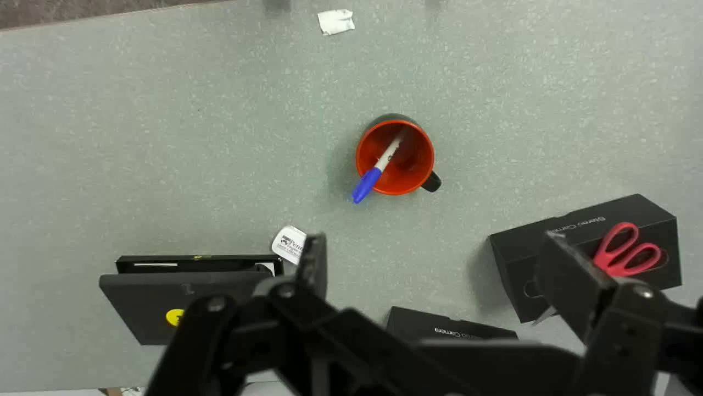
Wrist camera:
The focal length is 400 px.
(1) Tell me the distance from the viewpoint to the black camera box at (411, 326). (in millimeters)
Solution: 618 mm
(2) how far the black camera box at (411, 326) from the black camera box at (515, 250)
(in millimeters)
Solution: 196 mm
